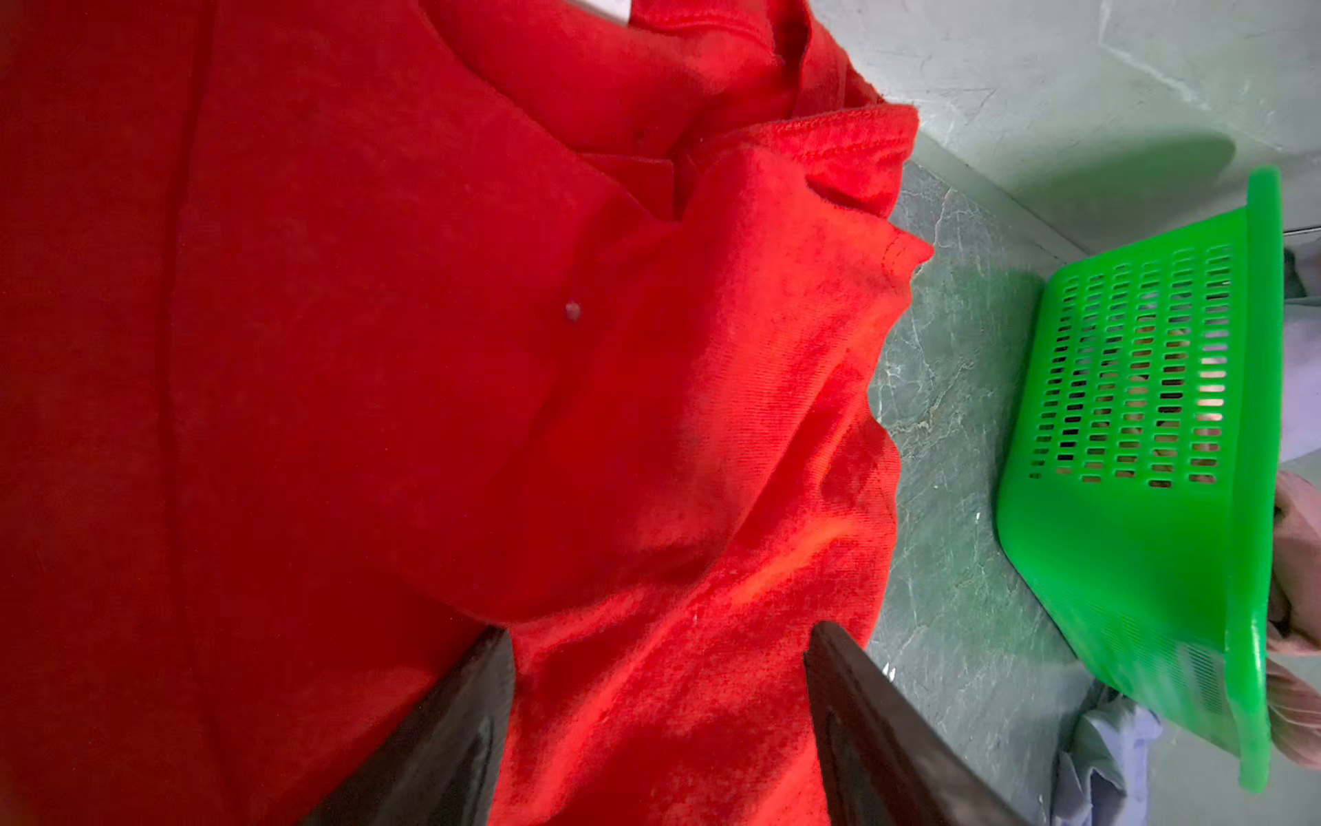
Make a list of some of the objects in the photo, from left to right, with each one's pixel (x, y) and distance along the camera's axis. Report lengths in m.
grey cloth: [1103, 780], 0.358 m
green plastic laundry basket: [1136, 502], 0.211 m

